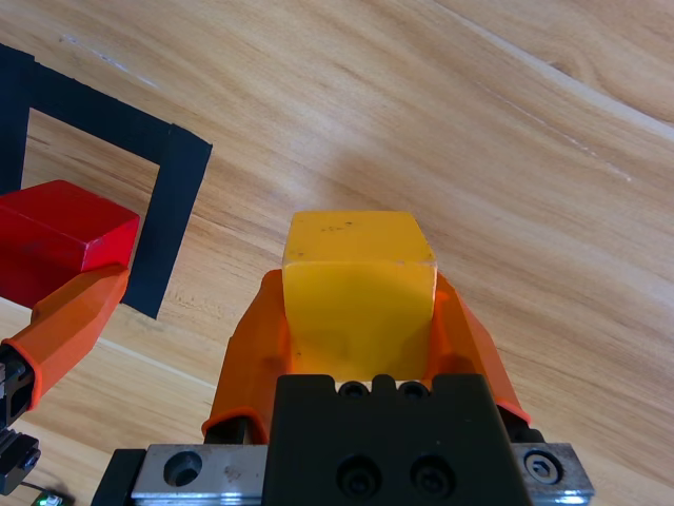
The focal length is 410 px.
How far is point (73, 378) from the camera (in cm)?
24.8
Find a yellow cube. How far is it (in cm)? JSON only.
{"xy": [359, 268], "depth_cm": 11.2}
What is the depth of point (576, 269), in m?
0.191
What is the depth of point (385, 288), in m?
0.115
